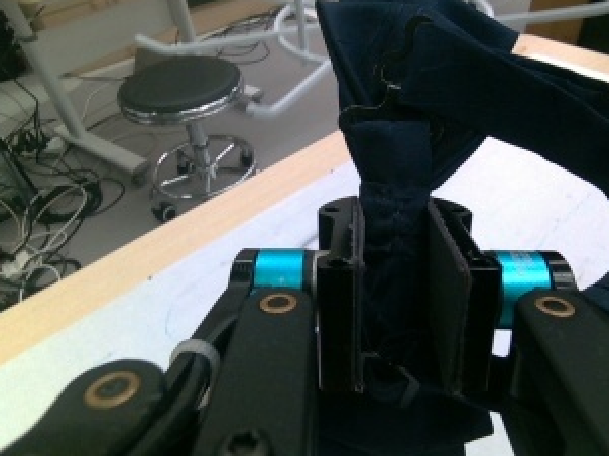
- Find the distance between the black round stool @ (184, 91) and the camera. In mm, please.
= 1075
